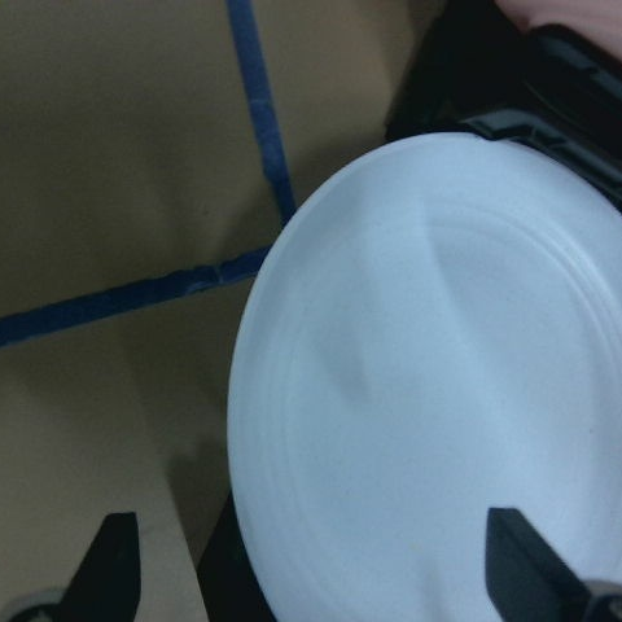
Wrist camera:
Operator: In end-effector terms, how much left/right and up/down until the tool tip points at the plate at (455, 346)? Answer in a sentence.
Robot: Move 6.2 centimetres to the right and 3.6 centimetres up to align with the plate.
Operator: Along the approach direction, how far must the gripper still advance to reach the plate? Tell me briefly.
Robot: About 7.6 centimetres, forward only.
